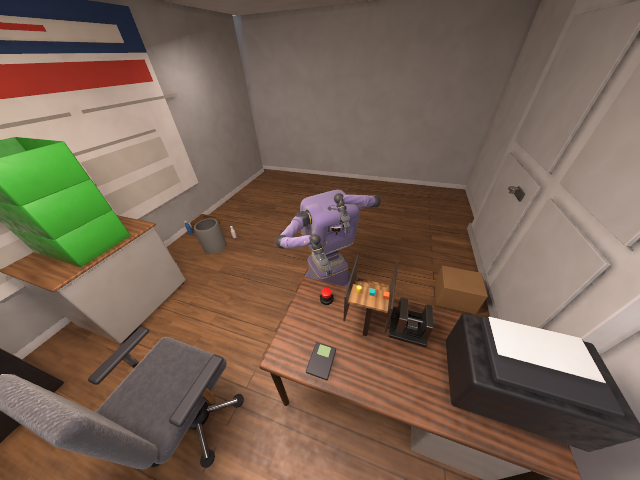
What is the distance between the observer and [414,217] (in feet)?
12.27

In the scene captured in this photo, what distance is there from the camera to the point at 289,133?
15.955 ft

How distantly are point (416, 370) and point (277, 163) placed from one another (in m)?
5.09

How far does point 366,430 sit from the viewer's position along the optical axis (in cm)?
165.4

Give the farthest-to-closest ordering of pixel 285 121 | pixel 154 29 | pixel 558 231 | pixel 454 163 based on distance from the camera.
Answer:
pixel 285 121 → pixel 454 163 → pixel 154 29 → pixel 558 231

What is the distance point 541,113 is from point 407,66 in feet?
7.59

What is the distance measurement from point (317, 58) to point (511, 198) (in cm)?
370.2

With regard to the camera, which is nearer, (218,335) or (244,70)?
(218,335)

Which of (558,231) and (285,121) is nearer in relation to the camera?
(558,231)

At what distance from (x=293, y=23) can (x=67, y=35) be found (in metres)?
3.02

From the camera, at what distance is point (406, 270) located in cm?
284.4

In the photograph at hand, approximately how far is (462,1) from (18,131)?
5.04 meters

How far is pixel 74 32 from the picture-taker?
2.06m

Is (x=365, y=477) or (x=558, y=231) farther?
(x=558, y=231)

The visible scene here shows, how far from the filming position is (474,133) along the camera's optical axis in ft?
12.58

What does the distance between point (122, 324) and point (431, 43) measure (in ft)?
17.17

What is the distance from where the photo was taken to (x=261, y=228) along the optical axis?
11.998ft

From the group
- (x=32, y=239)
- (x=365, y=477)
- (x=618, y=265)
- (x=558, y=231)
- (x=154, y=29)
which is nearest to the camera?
(x=618, y=265)

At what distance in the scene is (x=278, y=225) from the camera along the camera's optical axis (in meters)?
3.71

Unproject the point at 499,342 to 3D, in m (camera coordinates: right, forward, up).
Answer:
(0.799, 1.014, -0.456)

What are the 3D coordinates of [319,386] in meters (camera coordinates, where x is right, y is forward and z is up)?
(-0.003, 1.220, -0.784)

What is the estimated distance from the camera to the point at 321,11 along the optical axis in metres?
3.52

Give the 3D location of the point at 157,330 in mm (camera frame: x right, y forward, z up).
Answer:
(-1662, 2332, -926)
